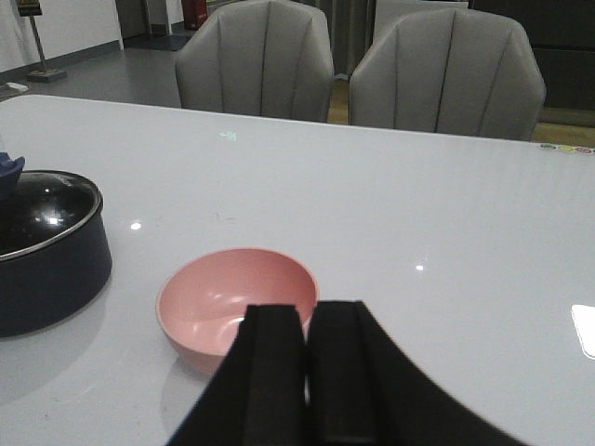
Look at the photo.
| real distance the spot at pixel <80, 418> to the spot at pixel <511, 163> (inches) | 27.3 |
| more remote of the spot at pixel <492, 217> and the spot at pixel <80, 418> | spot at pixel <492, 217> |
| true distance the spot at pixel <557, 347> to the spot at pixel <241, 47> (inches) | 48.0 |
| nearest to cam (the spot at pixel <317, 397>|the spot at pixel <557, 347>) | spot at pixel <317, 397> |
